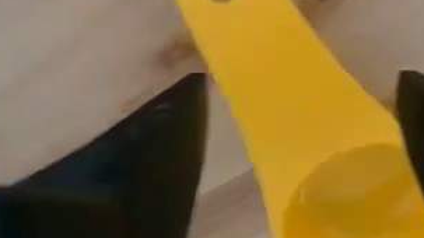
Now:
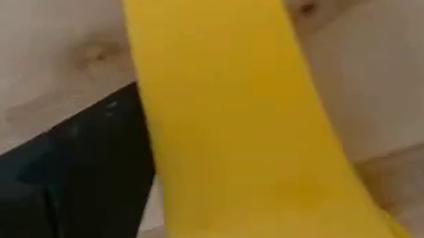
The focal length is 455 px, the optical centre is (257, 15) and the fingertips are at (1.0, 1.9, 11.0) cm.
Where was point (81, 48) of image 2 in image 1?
[169, 51]
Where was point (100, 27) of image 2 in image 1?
[179, 35]
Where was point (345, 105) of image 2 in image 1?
[363, 58]
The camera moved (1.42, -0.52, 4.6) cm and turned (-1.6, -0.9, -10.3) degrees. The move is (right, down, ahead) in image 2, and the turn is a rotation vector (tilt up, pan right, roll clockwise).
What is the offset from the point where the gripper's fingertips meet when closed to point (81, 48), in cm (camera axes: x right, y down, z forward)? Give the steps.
Match in image 1: (169, 51)
Lens distortion: small
With the camera's turn undone = (169, 51) rotated by (1.6, 0.9, 10.3) degrees = (173, 23)
Parallax in x = 173 - 81 = 92 px
Pixels from centre = 173 - 257 = -84 px
Depth = (focal length * move right - pixels from centre * move ahead) / parallax = (455 * 1.42 - (-84) * 4.6) / 92 = (646.1 - (-386.4)) / 92 = 1032.5 / 92 = 11.2 cm
Right of the camera = (x - centre x) * depth / focal length = (81 - 257) * 11.2 / 455 = -4.3 cm
Down from the camera = (y - centre y) * depth / focal length = (48 - 15) * 11.2 / 455 = 0.8 cm
From the fingertips = (right, down, depth) - fingertips = (-4.3, 0.8, 11.2) - (1.0, 1.9, 11.0) = (-5.3, -1.1, 0.2) cm
Between the fingers? no
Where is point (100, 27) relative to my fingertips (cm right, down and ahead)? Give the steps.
Match in image 1: (179, 35)
Lens distortion: small
With the camera's turn undone = (179, 35) rotated by (1.6, 0.9, 10.3) degrees = (185, 9)
Parallax in x = 185 - 100 = 85 px
Pixels from centre = 185 - 257 = -72 px
Depth = (focal length * move right - pixels from centre * move ahead) / parallax = (455 * 1.42 - (-72) * 4.6) / 85 = (646.1 - (-331.2)) / 85 = 977.3 / 85 = 11.5 cm
Right of the camera = (x - centre x) * depth / focal length = (100 - 257) * 11.5 / 455 = -4.0 cm
Down from the camera = (y - centre y) * depth / focal length = (27 - 15) * 11.5 / 455 = 0.3 cm
From the fingertips = (right, down, depth) - fingertips = (-4.0, 0.3, 11.5) - (1.0, 1.9, 11.0) = (-5.0, -1.6, 0.5) cm
Between the fingers? maybe
